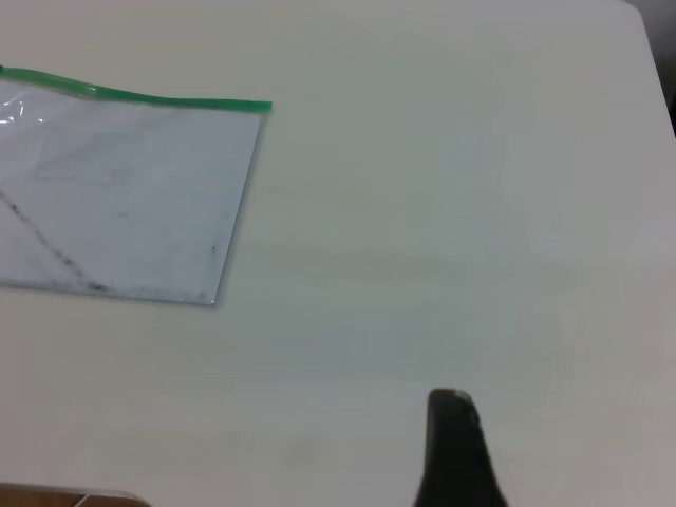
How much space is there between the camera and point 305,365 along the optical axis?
501mm

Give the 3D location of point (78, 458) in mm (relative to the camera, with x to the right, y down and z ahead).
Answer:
(-183, 145, 469)

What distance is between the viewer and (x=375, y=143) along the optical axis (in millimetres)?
618

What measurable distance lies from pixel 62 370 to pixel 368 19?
1.570 ft

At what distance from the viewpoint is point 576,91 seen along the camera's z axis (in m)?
0.649

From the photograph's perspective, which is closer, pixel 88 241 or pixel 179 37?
pixel 88 241

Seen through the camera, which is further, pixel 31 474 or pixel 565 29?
pixel 565 29

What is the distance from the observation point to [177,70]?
676 mm

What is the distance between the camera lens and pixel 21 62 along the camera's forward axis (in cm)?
68.6

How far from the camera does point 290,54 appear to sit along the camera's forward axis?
686mm

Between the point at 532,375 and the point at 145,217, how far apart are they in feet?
1.162

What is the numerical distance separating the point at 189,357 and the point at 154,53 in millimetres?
358

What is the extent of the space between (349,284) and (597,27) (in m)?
0.415

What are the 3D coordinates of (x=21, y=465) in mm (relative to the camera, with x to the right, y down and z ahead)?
(-224, 149, 468)

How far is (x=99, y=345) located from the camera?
20.20 inches

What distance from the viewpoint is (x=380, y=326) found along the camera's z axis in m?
0.516

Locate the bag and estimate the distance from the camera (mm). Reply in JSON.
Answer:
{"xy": [128, 190], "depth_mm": 593}

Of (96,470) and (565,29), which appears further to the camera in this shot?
(565,29)
